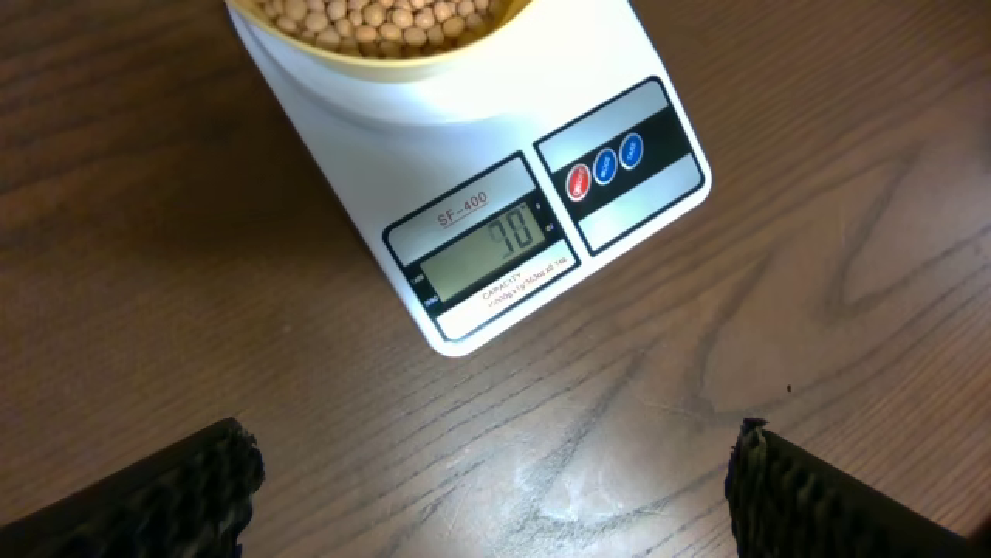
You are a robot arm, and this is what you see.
Side offset from my fingertips to the white scale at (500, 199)?
0.1 cm right
What is the depth gap between the gripper fingertips and the white scale, along the approach direction only?
A) 3.2 cm
B) 6.5 cm
C) 1.6 cm
D) 13.2 cm
D
Give the up/down error between the gripper's forward axis and the white scale, measured in the wrist camera view.
1.0 cm up
